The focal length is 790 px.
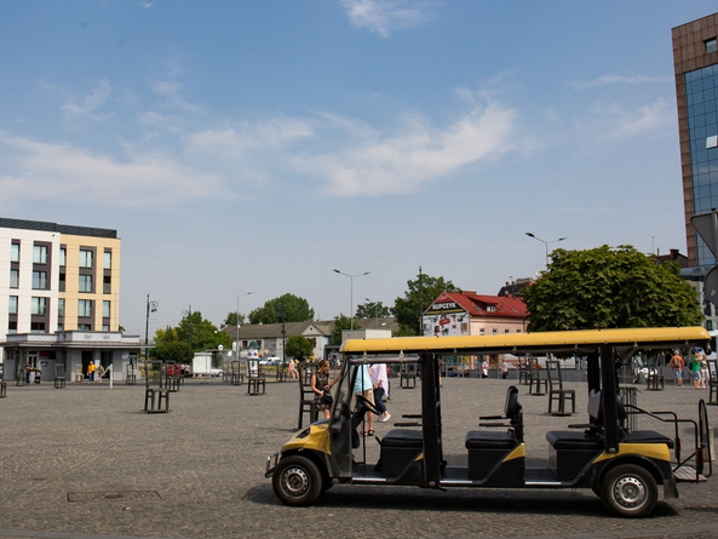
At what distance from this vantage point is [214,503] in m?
9.01

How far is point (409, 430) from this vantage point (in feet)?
30.0

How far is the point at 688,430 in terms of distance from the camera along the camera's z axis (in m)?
16.8

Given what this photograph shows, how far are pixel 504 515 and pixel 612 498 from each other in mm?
1121

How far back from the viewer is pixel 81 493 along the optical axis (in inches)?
374

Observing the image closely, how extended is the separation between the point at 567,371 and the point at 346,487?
44.6 meters

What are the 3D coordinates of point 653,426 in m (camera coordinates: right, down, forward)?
(6.16, 3.30, 16.86)

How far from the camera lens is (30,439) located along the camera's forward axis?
1535 centimetres

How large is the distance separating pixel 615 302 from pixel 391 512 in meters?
41.3

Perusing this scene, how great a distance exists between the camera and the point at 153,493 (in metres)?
9.55

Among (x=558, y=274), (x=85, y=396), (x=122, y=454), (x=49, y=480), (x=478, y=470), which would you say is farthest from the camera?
(x=558, y=274)

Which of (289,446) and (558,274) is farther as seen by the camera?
(558,274)

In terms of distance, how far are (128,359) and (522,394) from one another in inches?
1515

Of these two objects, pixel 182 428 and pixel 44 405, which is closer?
pixel 182 428

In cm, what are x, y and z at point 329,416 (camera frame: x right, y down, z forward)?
(-34, 168, 907)

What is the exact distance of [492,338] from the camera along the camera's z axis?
8810mm

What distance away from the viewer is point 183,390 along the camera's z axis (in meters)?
38.3

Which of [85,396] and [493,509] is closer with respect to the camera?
[493,509]

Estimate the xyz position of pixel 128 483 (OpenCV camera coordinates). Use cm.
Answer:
(-301, 281, 1026)

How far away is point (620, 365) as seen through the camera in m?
9.13

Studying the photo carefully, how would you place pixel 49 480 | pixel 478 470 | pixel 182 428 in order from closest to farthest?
pixel 478 470, pixel 49 480, pixel 182 428

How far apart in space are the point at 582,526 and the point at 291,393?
27.8m

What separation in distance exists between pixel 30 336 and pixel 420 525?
6255 centimetres
